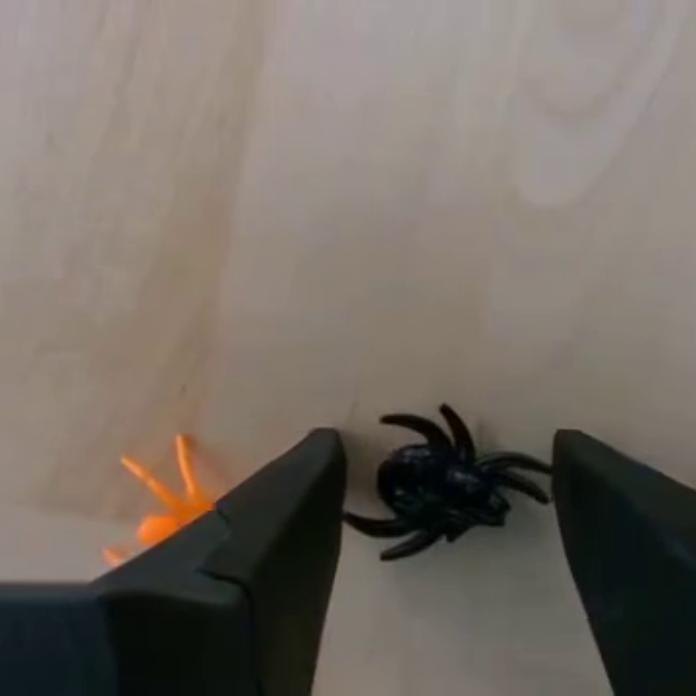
<question>After trading the spots of the tiny black spider trinket located at (441, 490) and the orange spider trinket located at (161, 511), which way would the orange spider trinket located at (161, 511) have moved in the picture, right or left?</question>
<answer>Right</answer>
<question>From the camera's angle, does the tiny black spider trinket located at (441, 490) head right if it's pushed at the orange spider trinket located at (161, 511)?</question>
<answer>No</answer>
